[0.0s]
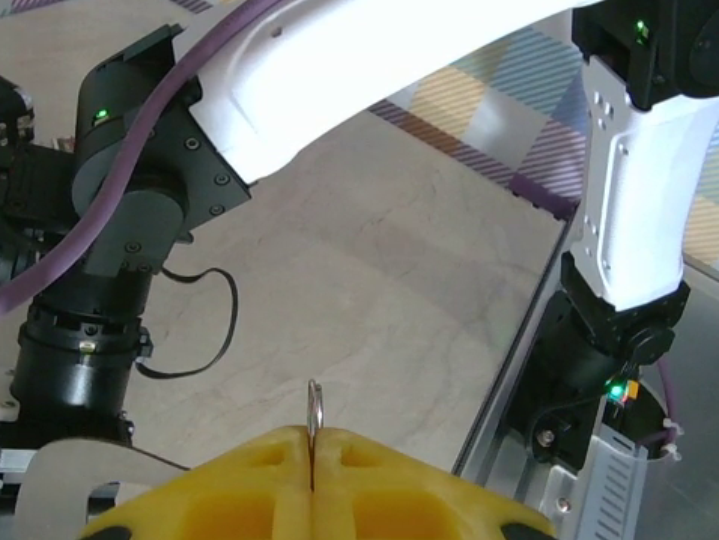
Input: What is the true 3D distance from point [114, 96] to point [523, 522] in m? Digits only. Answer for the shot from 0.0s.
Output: 0.224
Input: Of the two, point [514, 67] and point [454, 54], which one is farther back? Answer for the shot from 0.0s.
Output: point [514, 67]
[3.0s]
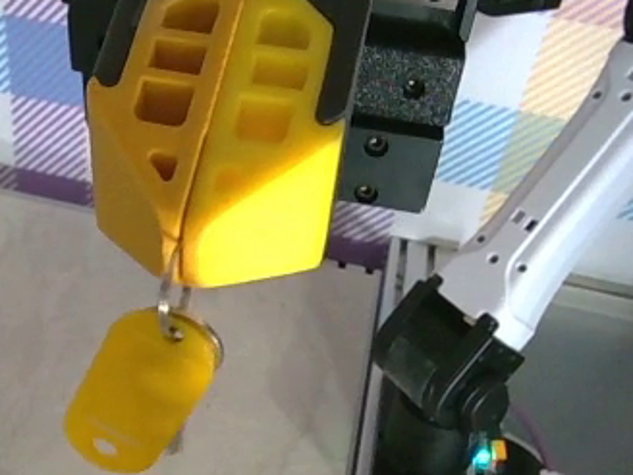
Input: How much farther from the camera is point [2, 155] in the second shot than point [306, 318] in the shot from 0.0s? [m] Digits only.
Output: 0.364
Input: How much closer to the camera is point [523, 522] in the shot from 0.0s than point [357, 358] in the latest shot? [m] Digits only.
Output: 0.604
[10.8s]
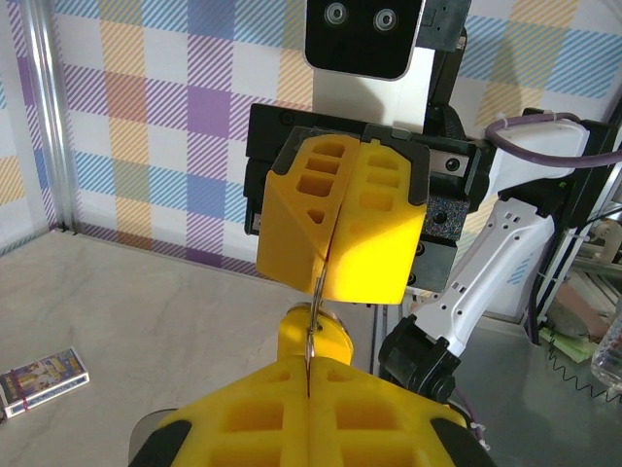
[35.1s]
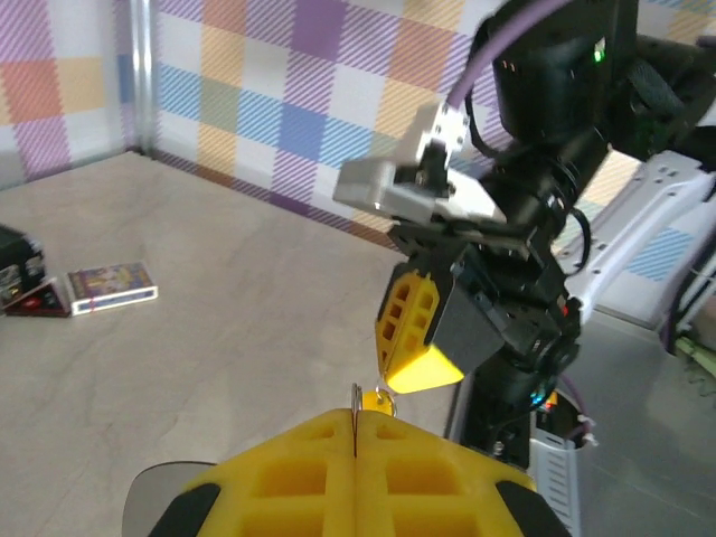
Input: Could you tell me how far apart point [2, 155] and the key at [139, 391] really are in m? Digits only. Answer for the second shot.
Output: 0.825
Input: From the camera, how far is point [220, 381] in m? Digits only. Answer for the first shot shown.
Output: 0.445
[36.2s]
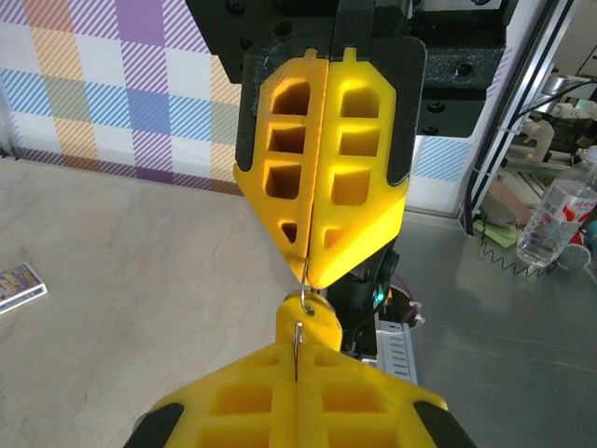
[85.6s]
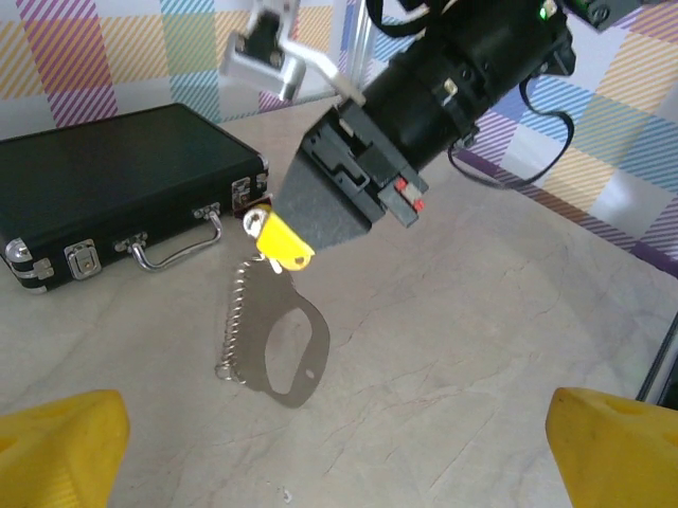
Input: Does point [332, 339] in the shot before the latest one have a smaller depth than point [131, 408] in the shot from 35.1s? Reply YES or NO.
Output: YES
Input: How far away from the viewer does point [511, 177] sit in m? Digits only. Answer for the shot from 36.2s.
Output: 1.018
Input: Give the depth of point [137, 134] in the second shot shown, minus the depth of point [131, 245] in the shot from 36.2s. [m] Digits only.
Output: -0.460
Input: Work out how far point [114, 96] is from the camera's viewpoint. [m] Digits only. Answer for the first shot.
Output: 0.231
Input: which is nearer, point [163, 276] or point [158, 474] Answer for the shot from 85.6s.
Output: point [158, 474]
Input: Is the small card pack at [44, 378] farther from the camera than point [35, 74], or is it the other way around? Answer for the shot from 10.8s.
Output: point [35, 74]
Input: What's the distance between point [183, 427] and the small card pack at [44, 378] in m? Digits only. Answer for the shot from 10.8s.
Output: 0.539
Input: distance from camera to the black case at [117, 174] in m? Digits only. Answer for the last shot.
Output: 0.458
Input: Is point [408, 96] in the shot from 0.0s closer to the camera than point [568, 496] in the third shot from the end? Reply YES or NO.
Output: NO
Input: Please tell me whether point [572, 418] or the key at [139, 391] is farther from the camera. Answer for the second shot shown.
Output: point [572, 418]
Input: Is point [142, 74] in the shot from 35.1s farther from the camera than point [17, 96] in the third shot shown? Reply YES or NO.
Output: YES
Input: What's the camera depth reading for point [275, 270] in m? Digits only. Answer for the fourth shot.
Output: 0.634
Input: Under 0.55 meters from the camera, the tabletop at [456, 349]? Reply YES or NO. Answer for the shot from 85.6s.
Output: YES
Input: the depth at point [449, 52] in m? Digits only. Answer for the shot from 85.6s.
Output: 0.211
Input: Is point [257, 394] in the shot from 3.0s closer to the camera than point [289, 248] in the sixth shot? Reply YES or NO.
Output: NO
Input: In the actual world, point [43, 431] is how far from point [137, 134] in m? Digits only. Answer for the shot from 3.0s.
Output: 0.463
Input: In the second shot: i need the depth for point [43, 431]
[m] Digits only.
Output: 0.537
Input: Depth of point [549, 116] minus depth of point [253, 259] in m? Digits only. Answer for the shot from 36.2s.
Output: 0.447
